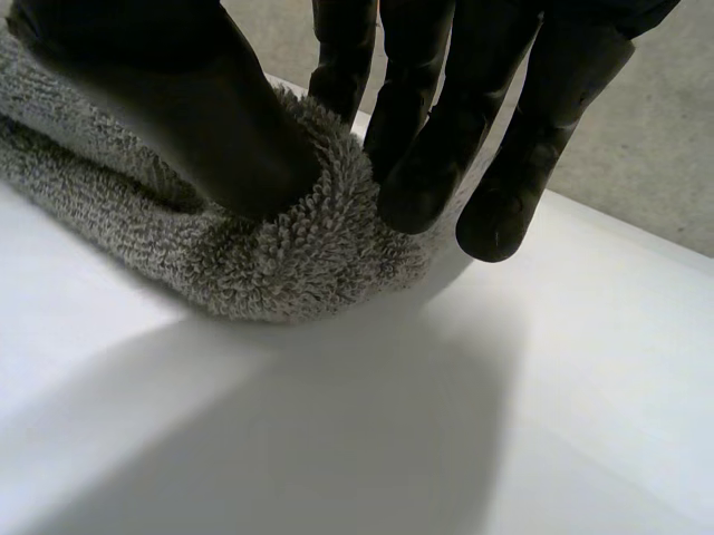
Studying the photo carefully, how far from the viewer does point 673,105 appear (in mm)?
514

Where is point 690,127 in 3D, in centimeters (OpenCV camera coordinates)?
(39.6, -16.0, 51.2)

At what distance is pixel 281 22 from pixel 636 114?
0.558 metres

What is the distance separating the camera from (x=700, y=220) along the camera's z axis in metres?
0.528

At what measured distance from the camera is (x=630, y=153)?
0.546m

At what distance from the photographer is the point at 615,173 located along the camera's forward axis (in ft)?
1.835

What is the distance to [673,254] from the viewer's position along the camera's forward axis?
0.496 m

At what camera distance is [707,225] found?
526mm

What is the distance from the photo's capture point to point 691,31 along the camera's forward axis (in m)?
0.491

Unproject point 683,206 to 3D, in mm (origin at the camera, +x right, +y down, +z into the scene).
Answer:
(405, -70, 533)

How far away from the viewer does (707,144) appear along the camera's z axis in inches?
19.99

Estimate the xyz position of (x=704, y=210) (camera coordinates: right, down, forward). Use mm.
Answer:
(423, -65, 524)

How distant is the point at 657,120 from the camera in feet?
1.722
